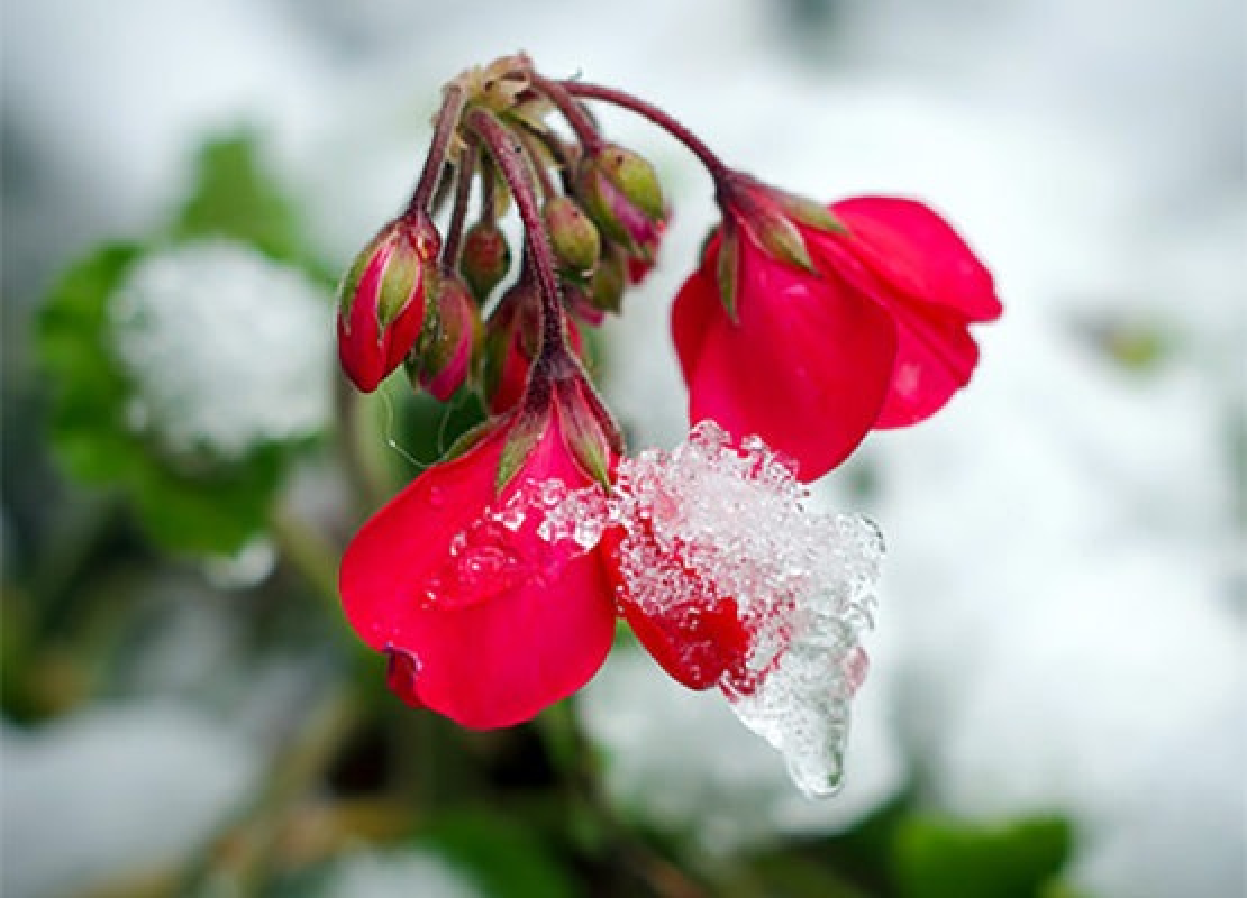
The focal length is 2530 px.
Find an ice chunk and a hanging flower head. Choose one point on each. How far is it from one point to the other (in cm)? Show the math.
Ice chunk: at (760, 584), depth: about 16.3 cm
Hanging flower head: at (556, 454), depth: about 17.0 cm
Difference across the image: about 1.6 cm
Depth difference = 17.0 - 16.3 = 0.7 cm
Distance = sqrt(difference across the image^2 + depth difference^2) = sqrt(1.6^2 + 0.7^2) = 1.7 cm
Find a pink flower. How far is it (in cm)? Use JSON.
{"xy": [488, 569], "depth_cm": 16.1}
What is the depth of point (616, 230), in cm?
18.3
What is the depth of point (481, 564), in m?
0.16
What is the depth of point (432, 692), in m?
0.16
